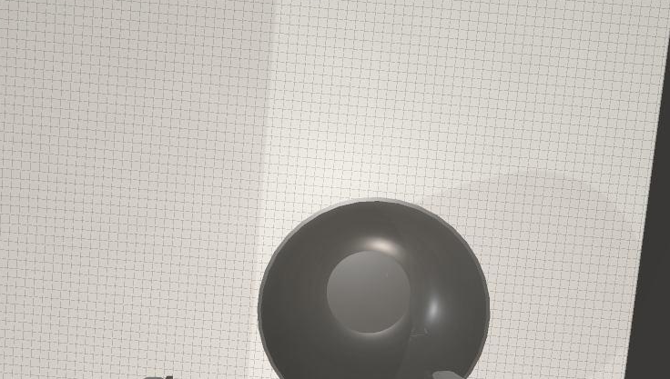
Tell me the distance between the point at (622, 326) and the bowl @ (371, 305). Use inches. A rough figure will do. 9
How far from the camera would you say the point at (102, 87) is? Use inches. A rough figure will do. 19
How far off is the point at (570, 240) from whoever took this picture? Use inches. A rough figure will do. 20
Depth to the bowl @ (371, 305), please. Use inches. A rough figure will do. 20
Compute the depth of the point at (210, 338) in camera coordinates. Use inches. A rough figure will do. 20
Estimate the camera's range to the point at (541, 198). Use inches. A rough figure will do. 20
